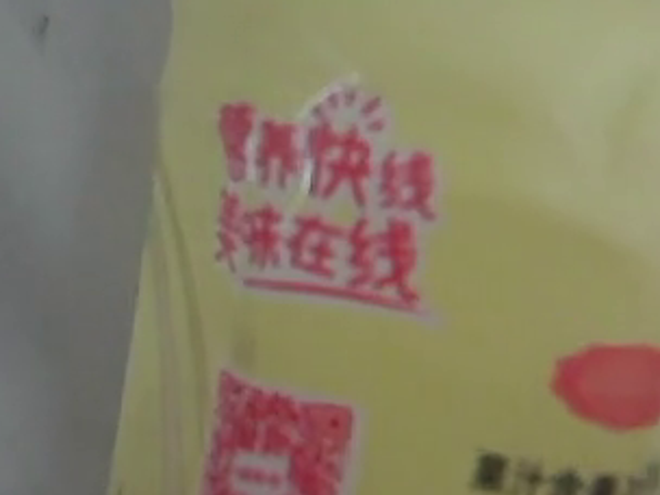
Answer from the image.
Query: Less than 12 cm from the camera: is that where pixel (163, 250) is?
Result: yep
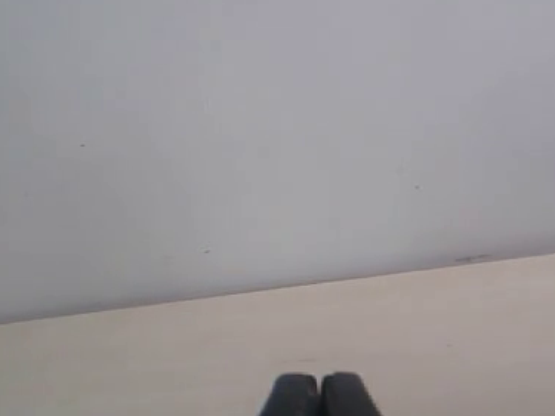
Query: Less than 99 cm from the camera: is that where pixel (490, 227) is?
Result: yep
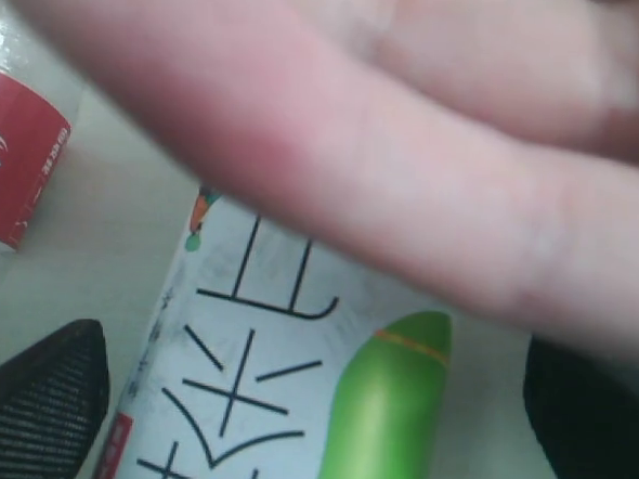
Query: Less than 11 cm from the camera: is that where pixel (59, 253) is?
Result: nope
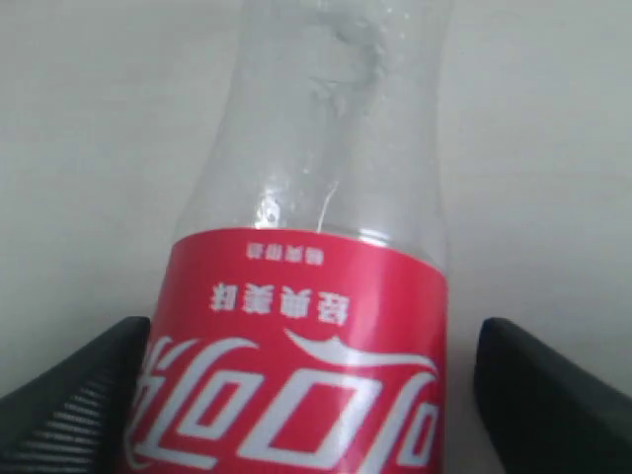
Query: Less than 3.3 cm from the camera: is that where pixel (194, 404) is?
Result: nope
